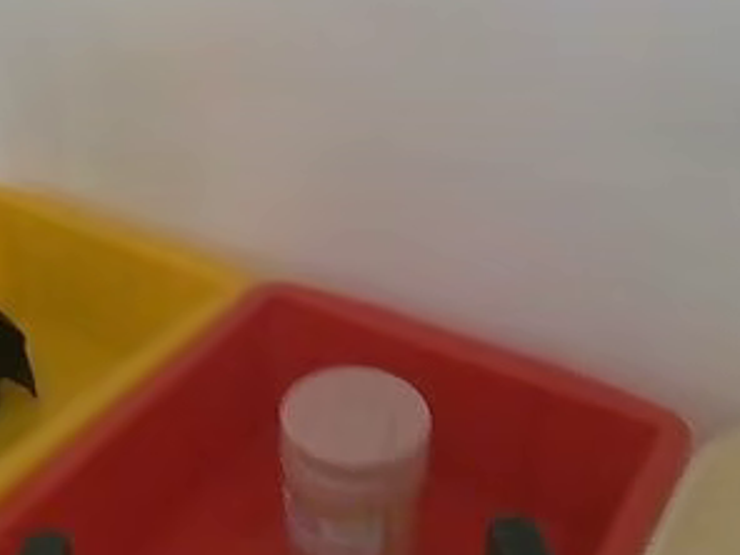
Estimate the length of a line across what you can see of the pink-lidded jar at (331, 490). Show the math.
True span ≈ 4.6 cm
Opposite edges: (283, 490), (421, 490)
Span in pixels = 421 − 283 = 138 px
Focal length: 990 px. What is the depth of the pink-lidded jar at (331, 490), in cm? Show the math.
Depth = focal length × true span ÷ span in pixels = 990 × 4.6 ÷ 138 = 33.0 cm
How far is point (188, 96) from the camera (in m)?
0.429
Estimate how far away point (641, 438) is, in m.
0.345
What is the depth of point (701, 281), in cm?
35.0
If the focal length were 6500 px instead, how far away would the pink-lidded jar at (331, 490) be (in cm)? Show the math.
Depth = focal length × true span ÷ span in pixels = 6500 × 4.6 ÷ 138 = 216.7 cm
